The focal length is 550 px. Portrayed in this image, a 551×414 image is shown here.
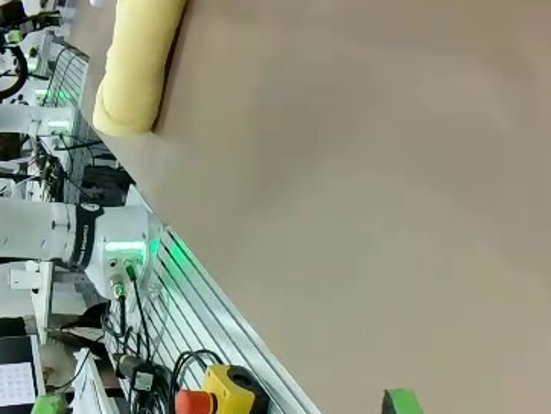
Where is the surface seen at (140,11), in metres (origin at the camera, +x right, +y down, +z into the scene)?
(-0.152, -0.230, 0.605)

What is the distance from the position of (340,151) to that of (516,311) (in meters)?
0.167

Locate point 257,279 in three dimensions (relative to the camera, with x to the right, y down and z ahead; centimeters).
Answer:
(-1.3, 5.6, 42.8)

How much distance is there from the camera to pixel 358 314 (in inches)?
12.87

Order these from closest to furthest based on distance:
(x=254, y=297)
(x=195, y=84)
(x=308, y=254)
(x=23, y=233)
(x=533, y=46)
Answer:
(x=533, y=46) < (x=308, y=254) < (x=254, y=297) < (x=195, y=84) < (x=23, y=233)

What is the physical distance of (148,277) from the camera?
103.3 cm

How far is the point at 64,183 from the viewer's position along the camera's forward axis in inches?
82.40

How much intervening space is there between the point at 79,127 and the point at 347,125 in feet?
5.999

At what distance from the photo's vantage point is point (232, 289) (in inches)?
18.18

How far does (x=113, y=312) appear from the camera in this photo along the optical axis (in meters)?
1.215

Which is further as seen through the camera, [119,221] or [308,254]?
[119,221]

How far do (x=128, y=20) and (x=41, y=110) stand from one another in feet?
5.053

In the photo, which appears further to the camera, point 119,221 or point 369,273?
point 119,221

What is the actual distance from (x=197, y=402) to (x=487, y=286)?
47.0 cm

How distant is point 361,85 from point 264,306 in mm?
179

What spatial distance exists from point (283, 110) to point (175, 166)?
216mm

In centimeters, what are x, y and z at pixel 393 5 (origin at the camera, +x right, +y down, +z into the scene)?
(7.5, -12.8, 33.0)

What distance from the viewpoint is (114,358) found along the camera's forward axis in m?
1.147

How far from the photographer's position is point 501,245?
248 millimetres

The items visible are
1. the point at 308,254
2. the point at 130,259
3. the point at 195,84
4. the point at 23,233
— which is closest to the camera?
the point at 308,254

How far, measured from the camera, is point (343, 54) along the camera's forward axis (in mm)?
370

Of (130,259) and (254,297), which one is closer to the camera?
(254,297)

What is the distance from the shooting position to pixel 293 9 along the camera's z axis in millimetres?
432
